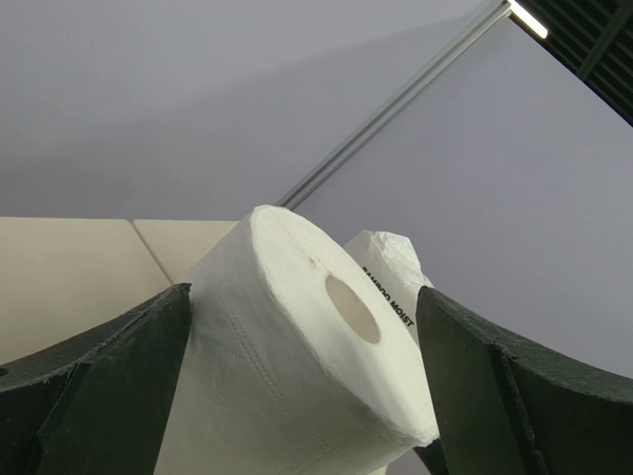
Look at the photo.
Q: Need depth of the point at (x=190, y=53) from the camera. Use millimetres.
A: 428
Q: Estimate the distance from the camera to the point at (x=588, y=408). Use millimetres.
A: 62
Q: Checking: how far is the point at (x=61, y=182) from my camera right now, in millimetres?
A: 454
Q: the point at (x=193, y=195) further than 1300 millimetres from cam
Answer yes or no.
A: no
